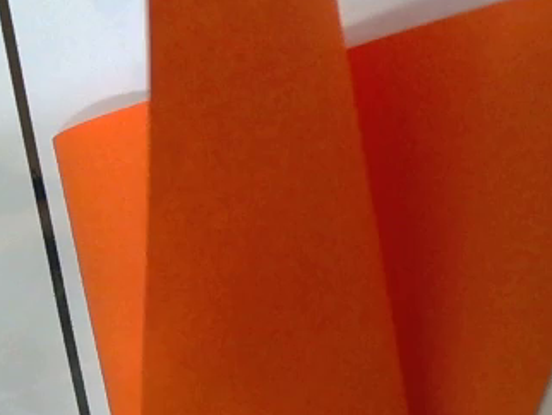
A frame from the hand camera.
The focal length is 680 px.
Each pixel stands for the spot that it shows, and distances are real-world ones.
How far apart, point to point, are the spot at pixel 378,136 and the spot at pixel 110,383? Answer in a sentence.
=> The spot at pixel 110,383 lies at a distance from the spot at pixel 378,136 of about 62 millimetres.
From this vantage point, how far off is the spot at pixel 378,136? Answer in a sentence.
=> From the viewpoint of this photo, the spot at pixel 378,136 is 70 millimetres away.
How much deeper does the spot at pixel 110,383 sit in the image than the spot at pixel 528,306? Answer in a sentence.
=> The depth offset of the spot at pixel 110,383 relative to the spot at pixel 528,306 is 45 millimetres.
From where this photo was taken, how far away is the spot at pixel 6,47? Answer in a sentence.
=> The distance between the lens and the spot at pixel 6,47 is 114 millimetres.
